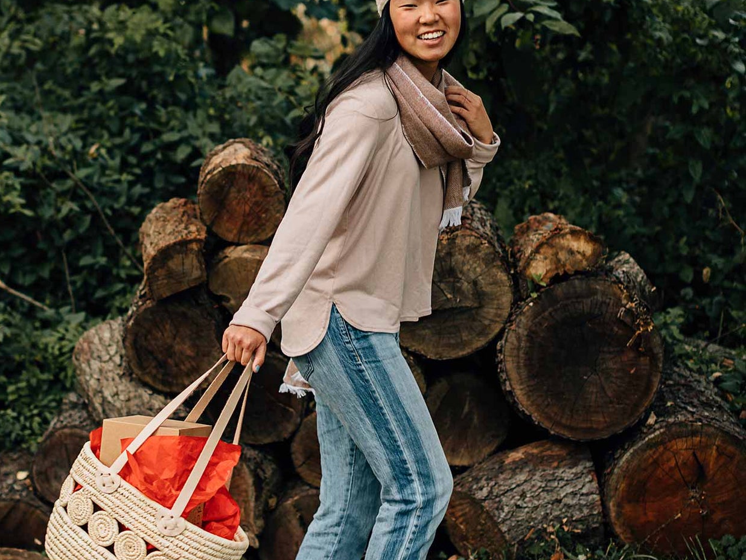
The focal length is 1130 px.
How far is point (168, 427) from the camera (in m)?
2.936
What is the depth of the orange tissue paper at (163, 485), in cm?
289.3
